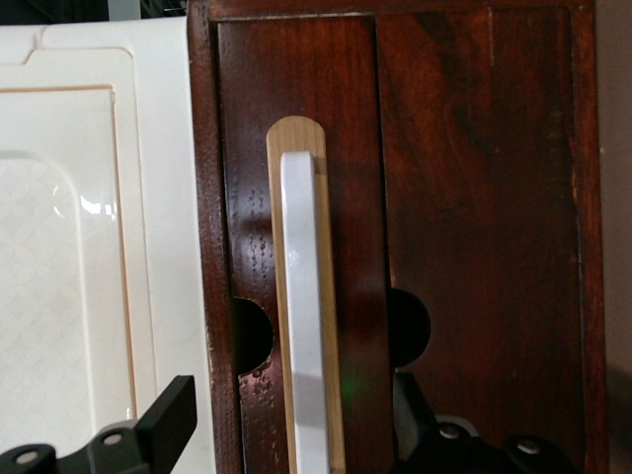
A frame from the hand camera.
what is distance of the white loop handle at pixel x=301, y=315 to the camera
Give it in mm. No need to be exact. Answer: about 164 mm
Determine whether point x=381, y=350 is positioned at a distance of less than 400 mm from the camera. Answer: yes
What is the Euclidean distance between the white loop handle at pixel x=301, y=315 and point x=438, y=331, in mm? No need to be exact. Answer: about 76 mm
Point x=237, y=154 is how far from the camera, in mm? No need to be exact. Answer: about 191 mm
From the camera, how far is point x=442, y=433, in mm? No need to be exact. Answer: about 105 mm
